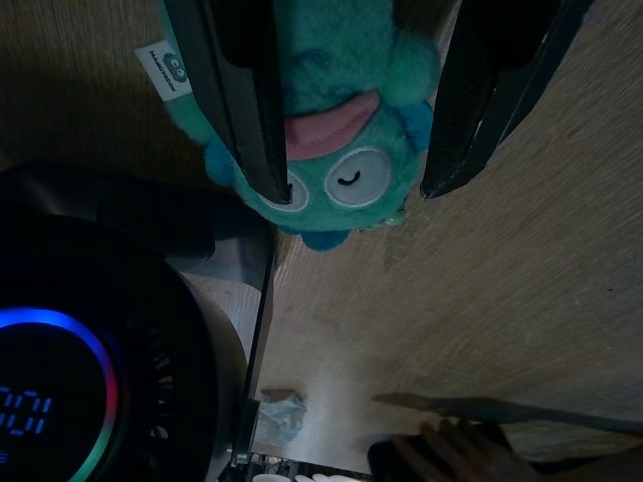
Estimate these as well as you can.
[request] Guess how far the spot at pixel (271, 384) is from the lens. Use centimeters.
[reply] 42.5 cm, roughly.
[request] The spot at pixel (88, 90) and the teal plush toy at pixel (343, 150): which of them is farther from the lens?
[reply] The spot at pixel (88, 90), it's more distant.
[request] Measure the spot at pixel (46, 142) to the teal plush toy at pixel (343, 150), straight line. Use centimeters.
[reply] Roughly 15.8 cm.
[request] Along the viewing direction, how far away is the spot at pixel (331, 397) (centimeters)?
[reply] Depth: 43.6 cm.
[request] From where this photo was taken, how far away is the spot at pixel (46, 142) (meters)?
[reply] I'd estimate 0.191 m.
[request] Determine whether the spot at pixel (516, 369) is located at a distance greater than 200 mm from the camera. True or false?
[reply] True
